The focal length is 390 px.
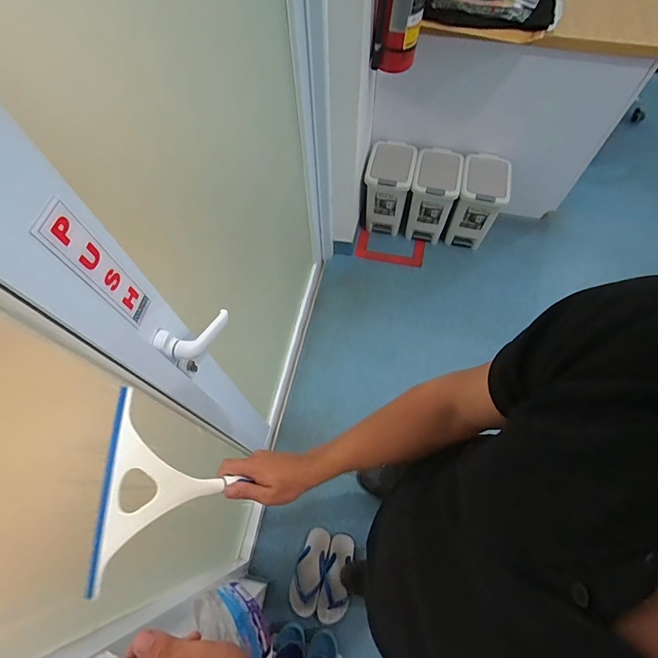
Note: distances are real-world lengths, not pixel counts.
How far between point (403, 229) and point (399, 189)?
222 mm

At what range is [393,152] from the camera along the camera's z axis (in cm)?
148.1

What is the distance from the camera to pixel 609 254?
1627mm

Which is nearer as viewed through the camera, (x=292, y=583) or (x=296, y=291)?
(x=292, y=583)

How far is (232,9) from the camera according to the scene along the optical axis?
86.5 centimetres

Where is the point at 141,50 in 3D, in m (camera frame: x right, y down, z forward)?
(-0.479, -0.709, 0.994)

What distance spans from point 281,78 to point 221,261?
0.82 m

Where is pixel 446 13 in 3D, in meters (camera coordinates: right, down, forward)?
(0.327, -0.881, 1.088)

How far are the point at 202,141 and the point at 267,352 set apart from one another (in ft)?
3.44

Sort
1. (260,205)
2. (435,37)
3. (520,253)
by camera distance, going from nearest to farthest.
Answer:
(435,37)
(260,205)
(520,253)

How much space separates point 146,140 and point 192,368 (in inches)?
37.96

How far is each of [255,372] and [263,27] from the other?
4.778 feet

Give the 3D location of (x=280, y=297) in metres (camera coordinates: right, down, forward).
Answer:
(-0.230, -0.148, 1.858)

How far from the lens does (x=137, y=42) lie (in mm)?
1003

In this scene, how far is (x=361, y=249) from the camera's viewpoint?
1693mm

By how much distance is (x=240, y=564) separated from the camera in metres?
1.22

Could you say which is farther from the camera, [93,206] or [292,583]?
[93,206]

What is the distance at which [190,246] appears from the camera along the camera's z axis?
1626mm

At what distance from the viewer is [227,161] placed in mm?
1306

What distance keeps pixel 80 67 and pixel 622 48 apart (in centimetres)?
165.9

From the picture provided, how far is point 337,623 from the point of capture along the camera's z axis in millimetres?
1209

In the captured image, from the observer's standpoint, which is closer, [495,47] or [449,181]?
[495,47]

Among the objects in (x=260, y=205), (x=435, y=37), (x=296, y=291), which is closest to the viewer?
(x=435, y=37)
